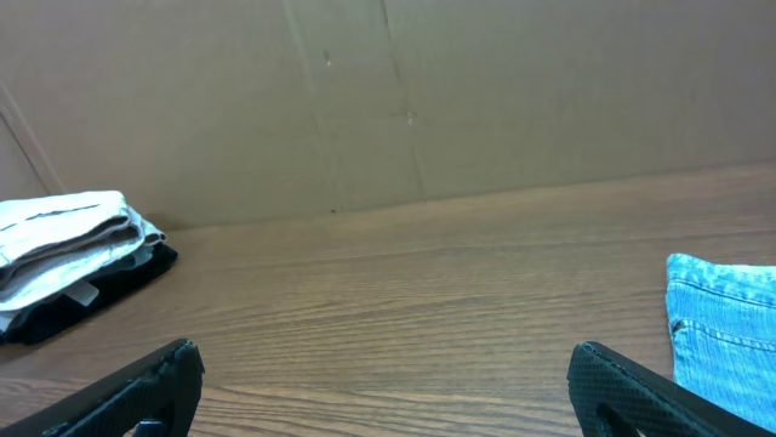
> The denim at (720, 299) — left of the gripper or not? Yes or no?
No.
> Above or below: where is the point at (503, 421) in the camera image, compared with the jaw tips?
Below.
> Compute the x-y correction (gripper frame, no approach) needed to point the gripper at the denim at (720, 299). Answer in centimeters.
26.8 cm right, 11.8 cm down.
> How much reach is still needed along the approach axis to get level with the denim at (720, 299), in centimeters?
18.6 cm.
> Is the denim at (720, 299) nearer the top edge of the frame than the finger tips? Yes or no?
Yes.
